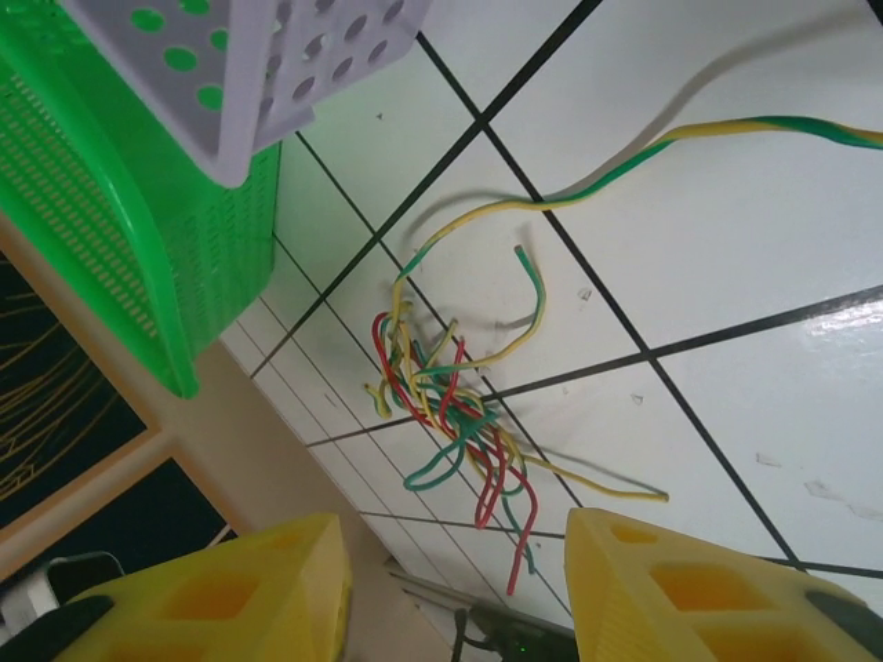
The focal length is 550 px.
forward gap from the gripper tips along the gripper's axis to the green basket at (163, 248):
13.1cm
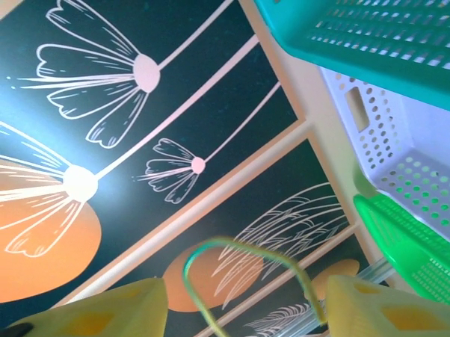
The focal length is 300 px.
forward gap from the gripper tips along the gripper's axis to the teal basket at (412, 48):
14.2cm
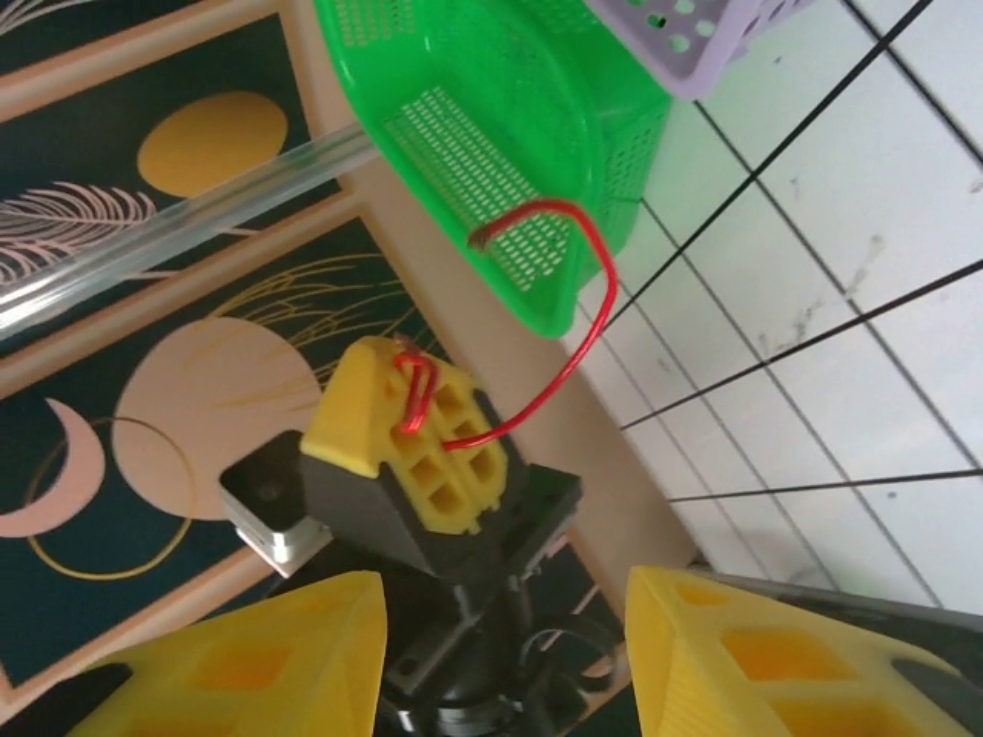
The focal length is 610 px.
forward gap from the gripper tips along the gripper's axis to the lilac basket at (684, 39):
22.1cm
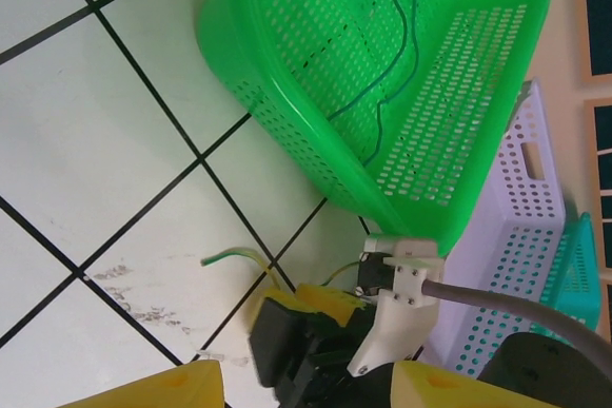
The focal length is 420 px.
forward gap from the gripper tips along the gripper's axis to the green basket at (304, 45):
27.8cm
